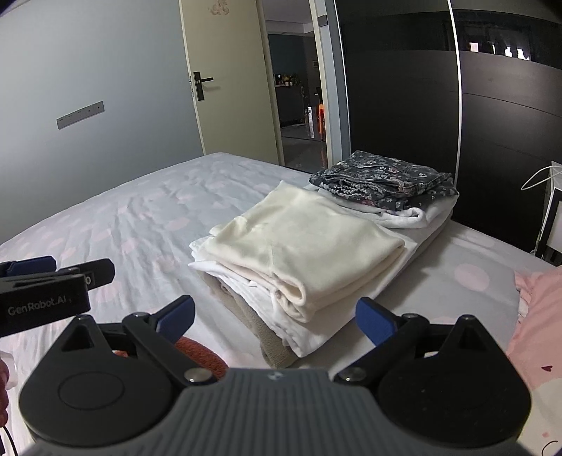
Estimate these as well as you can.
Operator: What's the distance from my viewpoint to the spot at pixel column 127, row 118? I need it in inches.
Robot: I'd say 66.6 in.
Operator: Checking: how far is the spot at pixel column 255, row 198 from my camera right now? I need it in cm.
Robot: Depth: 76.9 cm.
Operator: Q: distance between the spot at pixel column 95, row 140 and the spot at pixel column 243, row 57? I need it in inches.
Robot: About 56.7 in.
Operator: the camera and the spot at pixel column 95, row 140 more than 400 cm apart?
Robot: nope
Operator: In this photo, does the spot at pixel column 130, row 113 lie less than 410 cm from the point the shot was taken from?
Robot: yep
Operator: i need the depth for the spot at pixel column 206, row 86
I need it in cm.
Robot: I'd say 184.8 cm.
